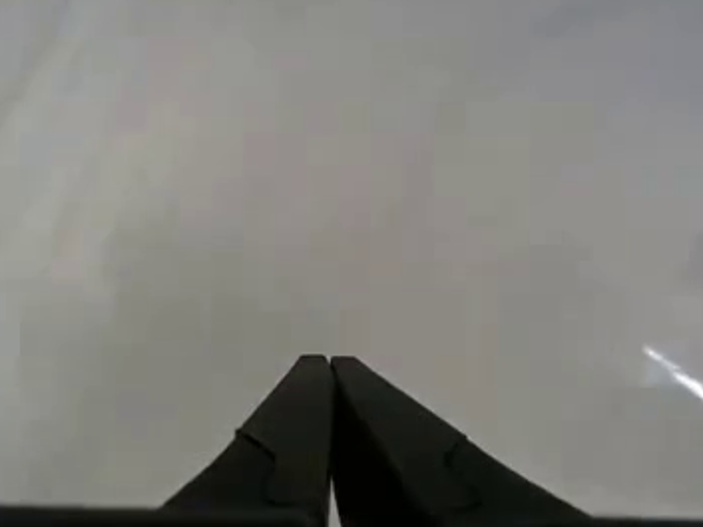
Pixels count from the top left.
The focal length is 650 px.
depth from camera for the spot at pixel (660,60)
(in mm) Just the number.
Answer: 262
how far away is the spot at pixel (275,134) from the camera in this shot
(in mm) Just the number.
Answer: 216
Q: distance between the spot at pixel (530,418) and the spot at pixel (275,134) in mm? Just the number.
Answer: 136
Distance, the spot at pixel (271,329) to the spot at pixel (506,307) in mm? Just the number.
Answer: 86
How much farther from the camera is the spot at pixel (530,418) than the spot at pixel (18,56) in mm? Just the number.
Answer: 52
